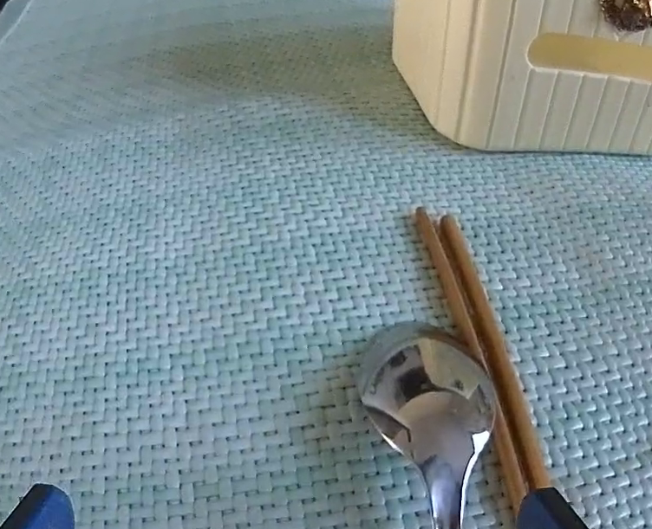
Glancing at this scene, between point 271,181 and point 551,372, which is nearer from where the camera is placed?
point 551,372

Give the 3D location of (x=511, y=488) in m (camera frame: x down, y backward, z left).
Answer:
(0.079, -0.174, -0.069)

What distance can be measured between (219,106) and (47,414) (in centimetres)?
22.0

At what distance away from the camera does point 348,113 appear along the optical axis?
0.32m

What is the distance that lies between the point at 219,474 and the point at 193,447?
0.051 ft

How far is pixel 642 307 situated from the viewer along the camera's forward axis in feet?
0.77

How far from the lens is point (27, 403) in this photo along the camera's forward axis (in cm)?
19.7

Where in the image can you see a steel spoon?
(427,397)

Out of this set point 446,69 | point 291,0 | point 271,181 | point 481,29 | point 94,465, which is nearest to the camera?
point 94,465

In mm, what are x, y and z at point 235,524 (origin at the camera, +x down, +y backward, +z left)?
(92, -172, 32)

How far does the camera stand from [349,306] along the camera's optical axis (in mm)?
231

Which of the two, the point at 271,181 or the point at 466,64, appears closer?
the point at 466,64

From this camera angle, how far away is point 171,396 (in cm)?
20.2

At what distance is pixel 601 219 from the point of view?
27.0cm

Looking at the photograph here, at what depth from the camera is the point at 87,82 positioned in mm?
370

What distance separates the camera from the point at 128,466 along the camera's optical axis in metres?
0.18

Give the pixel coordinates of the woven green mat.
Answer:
(122, 285)

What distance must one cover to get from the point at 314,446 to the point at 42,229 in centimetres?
19.0

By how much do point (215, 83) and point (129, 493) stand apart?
0.904 feet

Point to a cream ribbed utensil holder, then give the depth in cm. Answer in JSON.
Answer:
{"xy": [547, 25], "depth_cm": 20.6}
